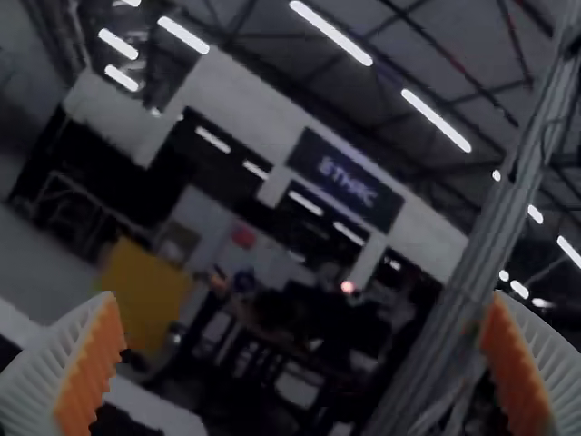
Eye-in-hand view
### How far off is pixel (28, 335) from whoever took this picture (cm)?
91.6

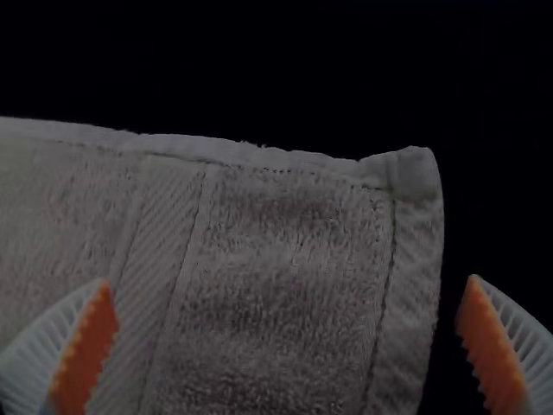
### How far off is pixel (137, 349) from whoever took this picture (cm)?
12.0

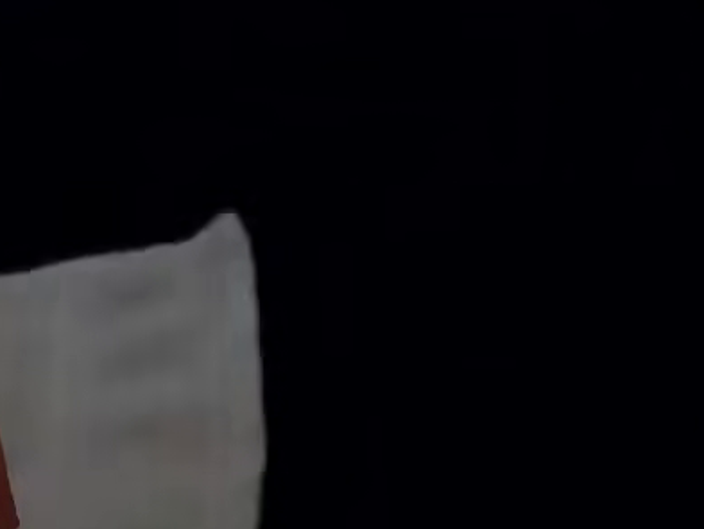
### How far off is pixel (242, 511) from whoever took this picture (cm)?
27.9

